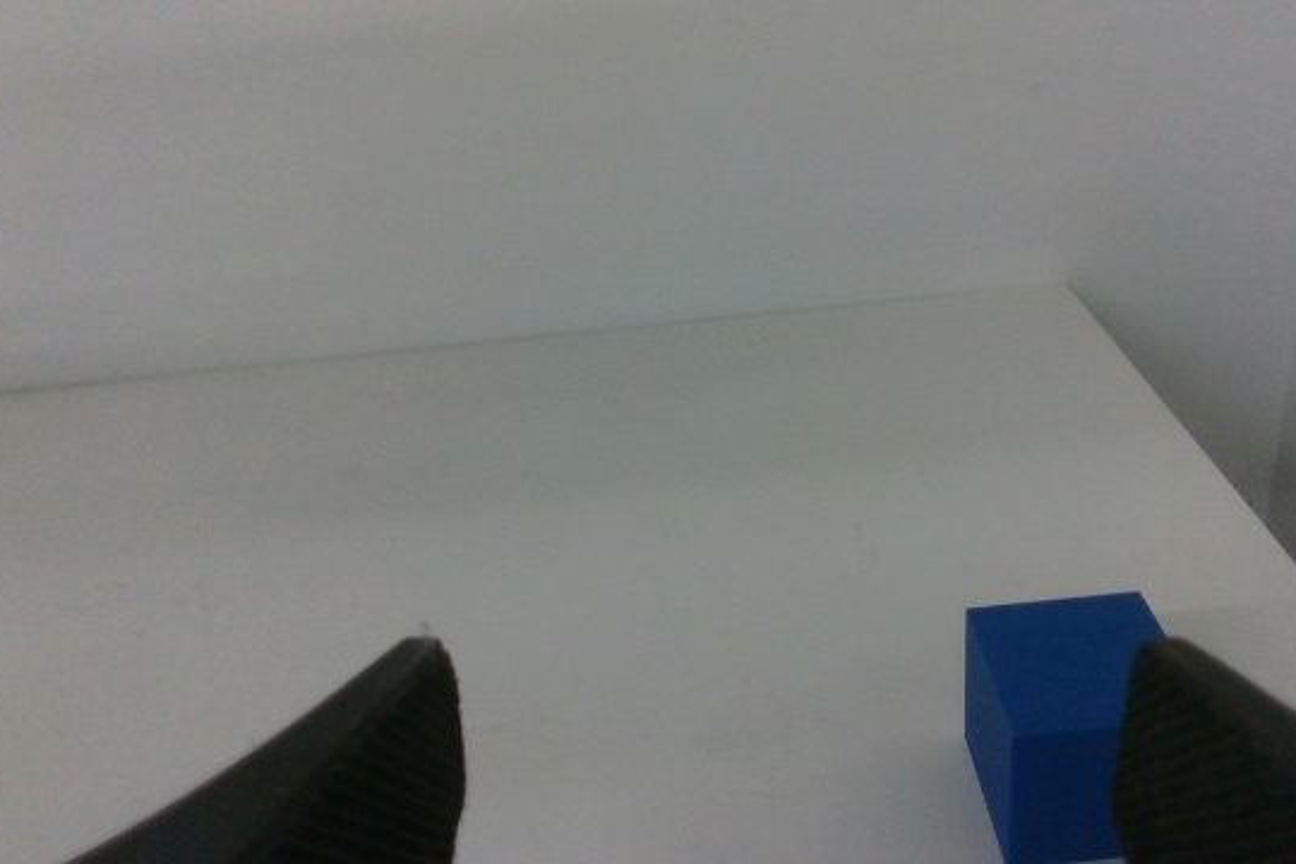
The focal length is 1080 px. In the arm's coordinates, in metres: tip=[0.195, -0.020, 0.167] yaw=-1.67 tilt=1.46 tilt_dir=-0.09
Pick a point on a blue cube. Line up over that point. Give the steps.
Blue cube: pixel (1066, 718)
Where the gripper would land: below the image
Gap right in the image ≈ 0.065 m
Gap up in the image ≈ 0.117 m
Image right, in the arm's axes = (cos(yaw), sin(yaw)) = (cos(-1.67), sin(-1.67)) = (-0.099, -0.995)
Image up, in the arm's axes = (-sin(yaw), cos(yaw)) = (0.995, -0.099)
Move = gap right · image right + gap up · image up = 0.065 · (-0.099, -0.995) + 0.117 · (0.995, -0.099) = (0.110, -0.076) m
Target = tip + move = (0.195, -0.020) + (0.110, -0.076) = (0.305, -0.096) m
Length of the move = √(0.110² + (-0.076)²) = 0.134 m
Lined up already (within 0.02 m)? 0.134 ≥ 0.02, so no
